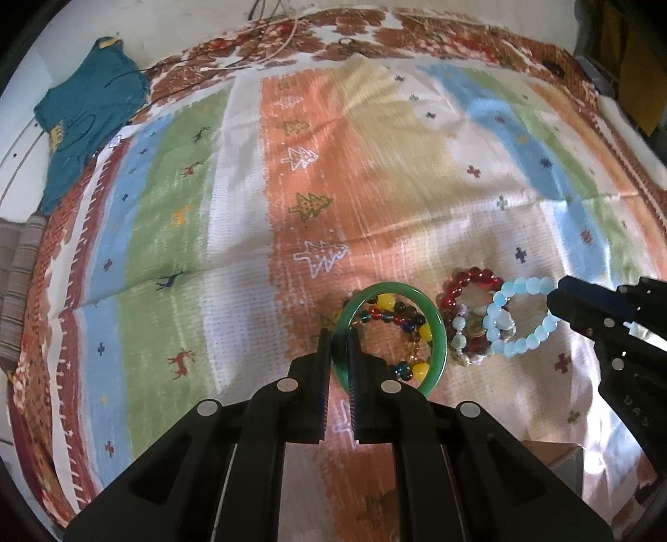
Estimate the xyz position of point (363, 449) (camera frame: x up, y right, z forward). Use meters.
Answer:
(-0.127, 0.019, 0.155)

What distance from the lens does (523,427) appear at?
0.486 ft

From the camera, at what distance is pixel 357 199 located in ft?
0.784

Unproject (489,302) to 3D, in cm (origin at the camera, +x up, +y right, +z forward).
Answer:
(-2.4, 13.2, 19.5)

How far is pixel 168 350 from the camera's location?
185mm

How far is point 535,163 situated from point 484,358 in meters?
0.286

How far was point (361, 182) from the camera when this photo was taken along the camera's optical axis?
247 millimetres

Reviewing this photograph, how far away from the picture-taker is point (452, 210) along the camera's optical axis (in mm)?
217

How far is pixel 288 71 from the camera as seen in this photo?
371 millimetres

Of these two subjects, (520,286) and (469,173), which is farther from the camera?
(469,173)

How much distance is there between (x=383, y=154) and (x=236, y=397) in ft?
0.912

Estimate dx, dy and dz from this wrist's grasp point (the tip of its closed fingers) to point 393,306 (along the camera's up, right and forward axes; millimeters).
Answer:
(10, 44, 68)

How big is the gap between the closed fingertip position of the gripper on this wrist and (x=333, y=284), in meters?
0.079

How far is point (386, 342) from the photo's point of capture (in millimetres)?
191

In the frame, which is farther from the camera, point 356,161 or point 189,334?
point 356,161

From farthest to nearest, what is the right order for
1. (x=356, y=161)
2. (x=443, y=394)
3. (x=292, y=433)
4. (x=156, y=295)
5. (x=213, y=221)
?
(x=356, y=161), (x=213, y=221), (x=156, y=295), (x=443, y=394), (x=292, y=433)

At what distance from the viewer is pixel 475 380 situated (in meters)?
0.172

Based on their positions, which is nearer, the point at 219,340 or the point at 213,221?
the point at 219,340

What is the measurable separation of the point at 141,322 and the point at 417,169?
1.069 ft

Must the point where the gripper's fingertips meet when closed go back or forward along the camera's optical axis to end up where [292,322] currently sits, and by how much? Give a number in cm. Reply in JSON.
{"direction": "forward", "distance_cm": 6.3}

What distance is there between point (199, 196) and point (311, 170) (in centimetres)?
13.1

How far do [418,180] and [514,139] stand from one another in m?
0.216

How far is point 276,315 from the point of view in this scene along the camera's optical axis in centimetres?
19.5

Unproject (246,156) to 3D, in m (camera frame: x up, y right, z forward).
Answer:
(0.142, -0.110, 0.272)

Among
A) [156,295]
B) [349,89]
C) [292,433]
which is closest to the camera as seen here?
[292,433]

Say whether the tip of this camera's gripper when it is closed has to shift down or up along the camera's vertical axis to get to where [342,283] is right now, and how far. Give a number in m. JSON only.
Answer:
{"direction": "up", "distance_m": 0.028}

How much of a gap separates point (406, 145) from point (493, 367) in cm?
25.2
